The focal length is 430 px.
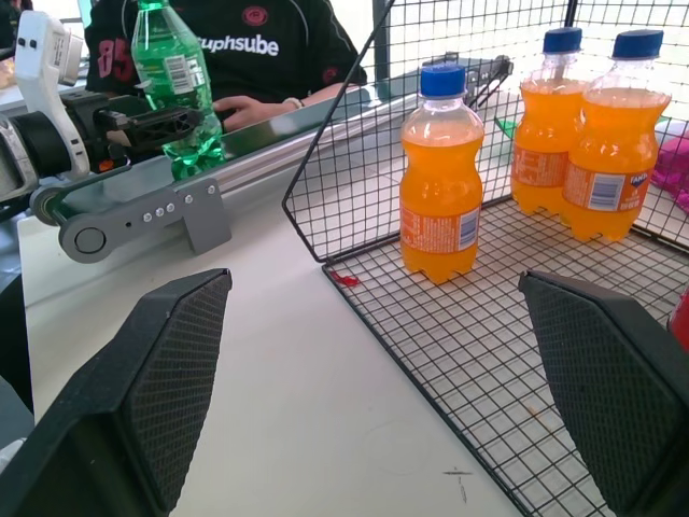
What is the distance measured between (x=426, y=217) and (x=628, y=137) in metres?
0.162

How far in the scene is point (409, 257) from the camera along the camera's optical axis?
1.139ft

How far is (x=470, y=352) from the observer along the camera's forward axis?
286mm

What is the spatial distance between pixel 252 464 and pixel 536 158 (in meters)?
0.334

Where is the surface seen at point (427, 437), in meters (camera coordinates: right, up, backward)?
(0.051, -0.103, -0.240)

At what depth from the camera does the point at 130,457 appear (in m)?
0.058

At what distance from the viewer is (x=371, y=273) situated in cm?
36.9

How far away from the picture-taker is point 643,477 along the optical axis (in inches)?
2.46

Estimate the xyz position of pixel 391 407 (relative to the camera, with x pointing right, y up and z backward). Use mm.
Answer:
(32, -92, -259)

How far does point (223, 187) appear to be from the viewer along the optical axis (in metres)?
0.421

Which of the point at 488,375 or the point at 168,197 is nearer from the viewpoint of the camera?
the point at 488,375

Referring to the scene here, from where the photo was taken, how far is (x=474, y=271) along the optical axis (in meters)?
0.355

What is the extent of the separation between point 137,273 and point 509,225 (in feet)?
1.177

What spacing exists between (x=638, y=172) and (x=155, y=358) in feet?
1.220

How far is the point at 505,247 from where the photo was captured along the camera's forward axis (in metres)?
0.377

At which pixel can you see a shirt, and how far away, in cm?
(231, 43), 84.9 cm

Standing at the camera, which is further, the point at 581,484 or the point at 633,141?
the point at 633,141

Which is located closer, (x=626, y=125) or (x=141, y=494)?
(x=141, y=494)
